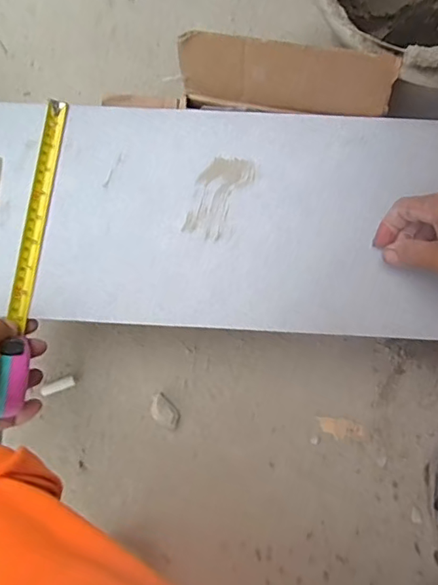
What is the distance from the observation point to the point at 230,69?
477 mm

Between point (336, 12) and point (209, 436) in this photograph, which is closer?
point (336, 12)

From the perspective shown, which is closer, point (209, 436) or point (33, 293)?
point (33, 293)

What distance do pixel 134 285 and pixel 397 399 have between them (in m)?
0.321

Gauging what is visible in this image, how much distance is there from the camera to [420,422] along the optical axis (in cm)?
56.2

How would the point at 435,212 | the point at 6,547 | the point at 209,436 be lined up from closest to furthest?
the point at 6,547
the point at 435,212
the point at 209,436

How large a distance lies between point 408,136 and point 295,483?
1.282 ft

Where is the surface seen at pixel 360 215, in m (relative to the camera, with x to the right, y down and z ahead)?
(0.142, -0.077, 0.485)

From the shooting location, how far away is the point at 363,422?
56.6 cm

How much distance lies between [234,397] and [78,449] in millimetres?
178

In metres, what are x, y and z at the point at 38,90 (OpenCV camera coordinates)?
(-0.248, -0.280, 0.680)

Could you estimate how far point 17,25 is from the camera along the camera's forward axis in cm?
70.2

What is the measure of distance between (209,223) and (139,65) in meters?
0.326

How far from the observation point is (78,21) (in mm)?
700

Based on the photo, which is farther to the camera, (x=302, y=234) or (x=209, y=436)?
(x=209, y=436)

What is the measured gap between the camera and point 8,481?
1.112 ft

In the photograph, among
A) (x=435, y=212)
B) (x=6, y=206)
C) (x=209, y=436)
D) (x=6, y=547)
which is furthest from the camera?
(x=209, y=436)

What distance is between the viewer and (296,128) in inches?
19.60

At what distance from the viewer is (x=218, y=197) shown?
0.500 meters

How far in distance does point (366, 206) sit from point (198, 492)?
13.96 inches

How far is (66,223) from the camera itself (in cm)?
51.3

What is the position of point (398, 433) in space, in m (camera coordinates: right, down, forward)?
(0.201, 0.155, 0.562)

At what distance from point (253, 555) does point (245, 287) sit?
0.284 m
